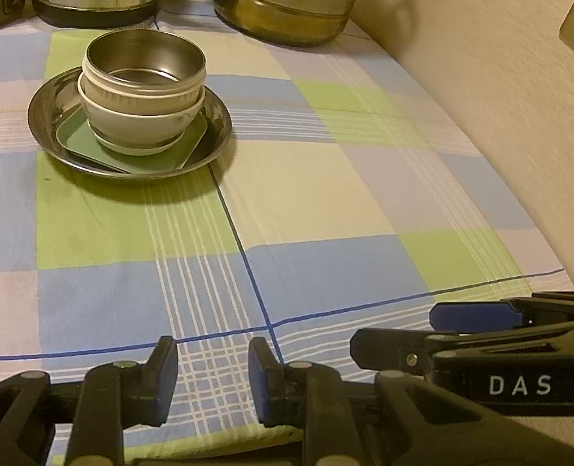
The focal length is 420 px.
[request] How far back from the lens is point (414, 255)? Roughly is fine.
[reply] 44 centimeters
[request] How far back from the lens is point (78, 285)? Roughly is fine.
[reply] 29 centimeters
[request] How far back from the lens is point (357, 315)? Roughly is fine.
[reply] 36 centimeters
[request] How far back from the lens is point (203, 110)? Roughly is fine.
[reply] 47 centimeters
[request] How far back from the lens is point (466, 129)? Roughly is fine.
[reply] 69 centimeters
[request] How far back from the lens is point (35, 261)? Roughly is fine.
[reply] 29 centimeters
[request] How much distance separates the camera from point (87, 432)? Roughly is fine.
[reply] 6 centimeters
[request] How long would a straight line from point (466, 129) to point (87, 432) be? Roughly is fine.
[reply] 75 centimeters
